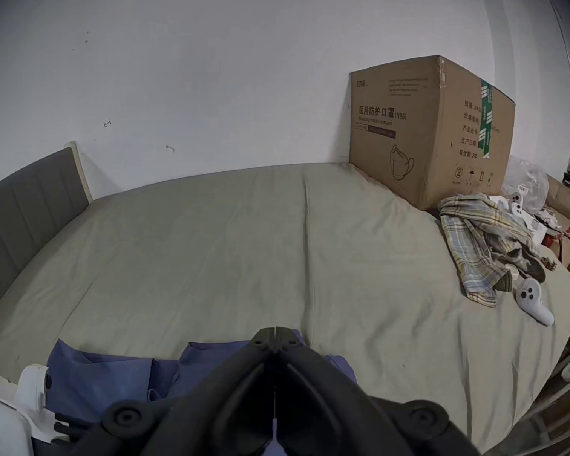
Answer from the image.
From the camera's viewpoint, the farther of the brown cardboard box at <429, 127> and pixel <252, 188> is pixel <252, 188>.
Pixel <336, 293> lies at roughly 33.3 centimetres from the camera.
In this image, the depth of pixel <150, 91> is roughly 75.6 centimetres.
